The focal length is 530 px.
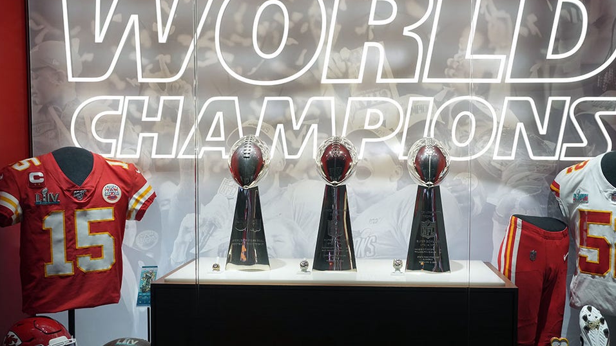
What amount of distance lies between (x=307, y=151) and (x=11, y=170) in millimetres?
1067

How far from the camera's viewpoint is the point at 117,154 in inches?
83.3

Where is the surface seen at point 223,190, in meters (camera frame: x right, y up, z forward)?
(-0.30, -0.06, 1.93)

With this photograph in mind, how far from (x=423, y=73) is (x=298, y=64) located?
1.55ft

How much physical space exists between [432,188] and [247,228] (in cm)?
64

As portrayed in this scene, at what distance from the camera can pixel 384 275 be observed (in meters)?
1.75

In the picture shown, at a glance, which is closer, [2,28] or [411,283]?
[411,283]

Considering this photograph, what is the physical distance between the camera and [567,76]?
1911 mm

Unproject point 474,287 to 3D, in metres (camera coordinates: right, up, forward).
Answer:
(0.52, -0.36, 1.63)

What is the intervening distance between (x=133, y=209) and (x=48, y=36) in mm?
726

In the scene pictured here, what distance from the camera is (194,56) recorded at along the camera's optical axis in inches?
74.1

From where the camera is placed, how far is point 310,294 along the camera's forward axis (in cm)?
168

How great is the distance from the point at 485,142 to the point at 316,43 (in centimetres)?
74

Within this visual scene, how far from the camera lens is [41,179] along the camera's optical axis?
199cm

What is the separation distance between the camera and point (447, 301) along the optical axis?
1640 mm

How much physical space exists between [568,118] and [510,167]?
0.91 ft

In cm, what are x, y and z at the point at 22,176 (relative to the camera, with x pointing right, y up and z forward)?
(-102, -1, 198)

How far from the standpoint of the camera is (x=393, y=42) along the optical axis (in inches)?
79.4

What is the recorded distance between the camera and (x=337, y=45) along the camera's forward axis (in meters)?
2.03
